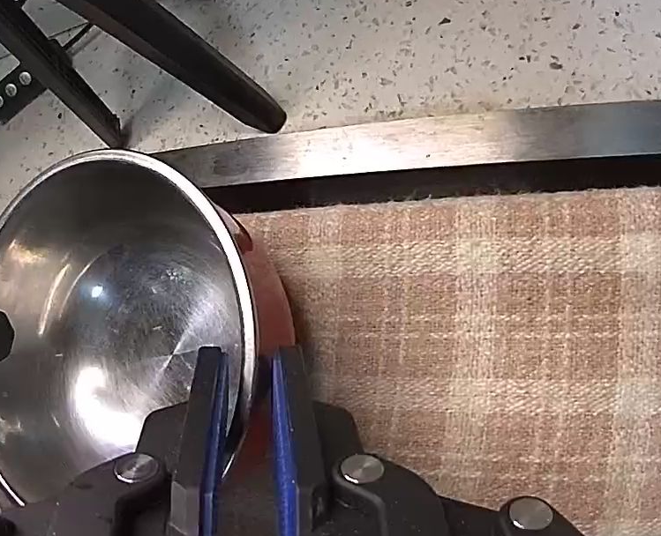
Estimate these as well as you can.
What's farther from the viewpoint: point column 632, row 515 or point column 162, row 226? -> Point column 162, row 226.
Who's closer to the camera, point column 195, row 252 or point column 596, row 389? -> Point column 596, row 389.
How much is the distance from point column 532, row 135 to point column 584, row 146? [cm] -> Roughly 1.9 cm.
What is the true 3D distance from point column 195, row 252 to point column 535, row 375? [cm] -> Roughly 10.4 cm.
